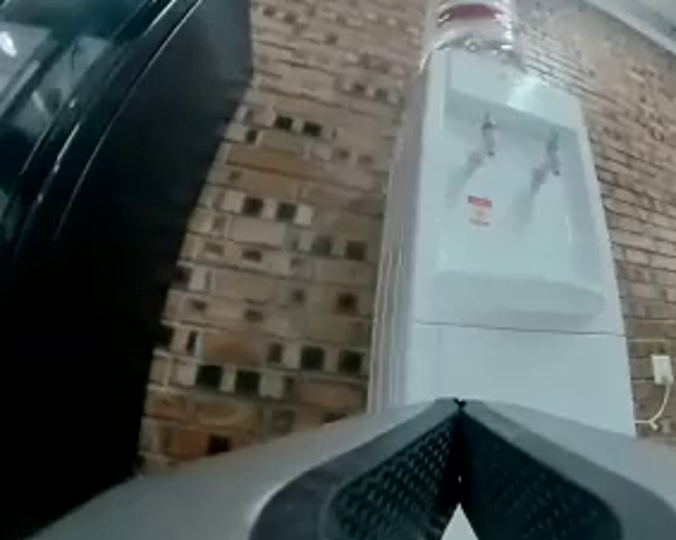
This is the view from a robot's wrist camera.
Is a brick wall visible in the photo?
Yes, it is.

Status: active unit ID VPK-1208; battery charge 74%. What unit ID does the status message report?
VPK-1208

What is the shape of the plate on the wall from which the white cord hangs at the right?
The plate on the wall is roughly rectangular.

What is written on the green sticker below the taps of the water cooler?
The sticker below the taps is red and white rather than green, and its text is not legible.

From where this photo was taken, how far away is the dispenser seen at (502, 249)?
Depth: 41.8 cm.

